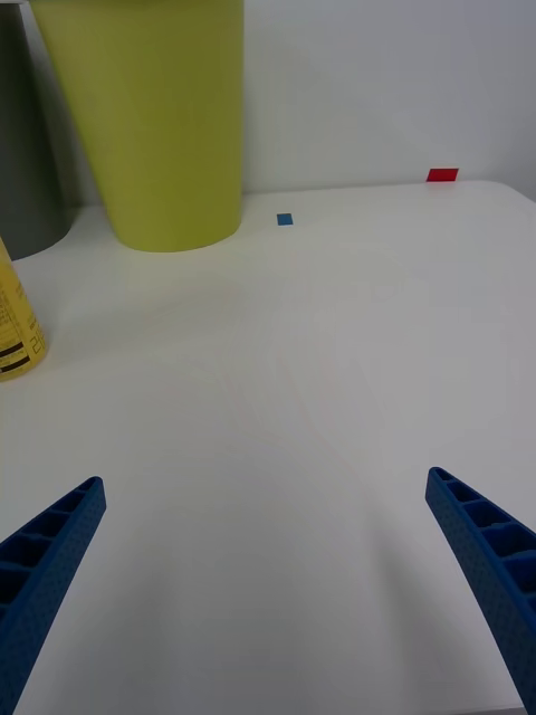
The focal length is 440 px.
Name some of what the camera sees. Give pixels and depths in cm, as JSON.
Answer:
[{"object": "bottle", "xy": [17, 324], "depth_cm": 31.7}, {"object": "light green bin", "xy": [156, 122], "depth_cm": 40.3}]

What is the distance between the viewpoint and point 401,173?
2.081 ft

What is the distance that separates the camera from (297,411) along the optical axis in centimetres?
29.4

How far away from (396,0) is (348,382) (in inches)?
19.03

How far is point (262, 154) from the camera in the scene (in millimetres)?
605

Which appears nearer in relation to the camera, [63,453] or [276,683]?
[276,683]

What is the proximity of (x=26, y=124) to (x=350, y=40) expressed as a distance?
38.6 centimetres

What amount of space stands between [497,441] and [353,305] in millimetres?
173

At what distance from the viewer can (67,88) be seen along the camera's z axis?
1.345ft

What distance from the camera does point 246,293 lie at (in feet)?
1.369

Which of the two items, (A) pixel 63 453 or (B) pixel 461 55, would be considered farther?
(B) pixel 461 55

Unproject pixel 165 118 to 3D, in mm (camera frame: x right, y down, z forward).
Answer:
(-90, -224, 402)

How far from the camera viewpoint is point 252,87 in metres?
0.551

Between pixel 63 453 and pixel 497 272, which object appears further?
pixel 497 272

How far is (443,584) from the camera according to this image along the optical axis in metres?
0.203

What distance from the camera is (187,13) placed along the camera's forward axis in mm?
353

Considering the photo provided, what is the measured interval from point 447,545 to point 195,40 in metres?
0.423

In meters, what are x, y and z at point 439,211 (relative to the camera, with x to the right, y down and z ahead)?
(0.225, -0.191, 0.560)
